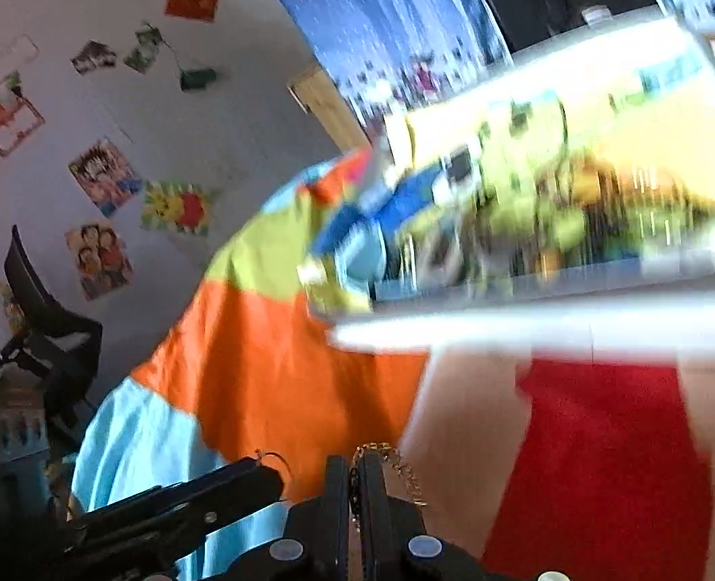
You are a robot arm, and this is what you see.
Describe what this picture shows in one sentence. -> Black gripper fingers with a gold-coloured chain at their tips are in front of a blurry container of colourful items, a multicoloured cloth, a black chair and a grey wall with pictures on it.
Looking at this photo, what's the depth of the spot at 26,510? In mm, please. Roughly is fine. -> 123 mm
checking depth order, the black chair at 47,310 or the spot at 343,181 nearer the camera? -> the spot at 343,181
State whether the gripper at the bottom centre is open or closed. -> The gripper is closed, with its two dark fingers together.
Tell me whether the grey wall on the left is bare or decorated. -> The wall is decorated with several colourful pictures.
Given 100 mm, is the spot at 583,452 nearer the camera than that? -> no
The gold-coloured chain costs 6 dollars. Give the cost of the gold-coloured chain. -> 6 dollars
